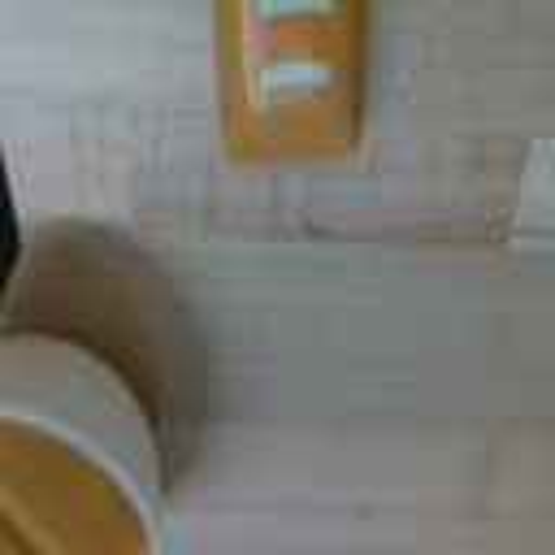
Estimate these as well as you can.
Depth estimate for the bread at (x=288, y=75), please. Around 15.0cm
Calculate the distance from the bread at (x=288, y=75) to the bowl at (x=67, y=457). Around 13.0cm
quick check: point (x=392, y=453) or point (x=405, y=288) closer to cam? Point (x=405, y=288)
does the camera sit more than 10cm from point (x=36, y=414)
(yes/no) Yes
The bowl at (x=67, y=457) vs point (x=184, y=405), which is nearer the lens? The bowl at (x=67, y=457)
Please give distance of point (x=405, y=288) from point (x=184, y=405). Around 10.1cm
What distance is there between point (x=466, y=318) and point (x=392, y=453)? Around 6.1cm
For this image, determine the depth of point (x=427, y=41). Around 17.4cm
